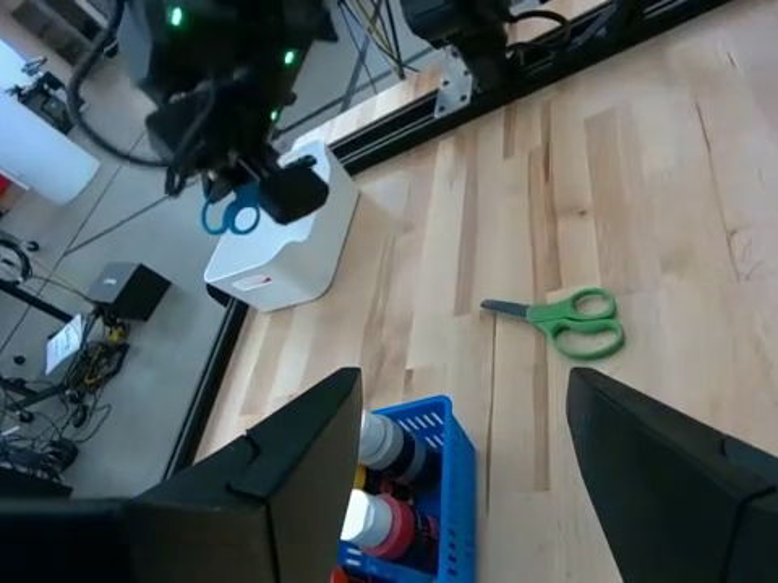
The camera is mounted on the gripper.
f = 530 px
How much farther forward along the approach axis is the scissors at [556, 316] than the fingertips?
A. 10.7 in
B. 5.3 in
A.
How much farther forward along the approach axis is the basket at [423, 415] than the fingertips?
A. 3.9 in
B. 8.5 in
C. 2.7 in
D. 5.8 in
B.
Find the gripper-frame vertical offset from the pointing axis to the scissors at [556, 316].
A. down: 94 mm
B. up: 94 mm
A.
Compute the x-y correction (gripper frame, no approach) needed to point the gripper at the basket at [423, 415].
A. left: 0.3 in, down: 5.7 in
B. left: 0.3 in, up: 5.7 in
A.
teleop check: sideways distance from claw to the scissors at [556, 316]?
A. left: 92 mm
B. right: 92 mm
B.
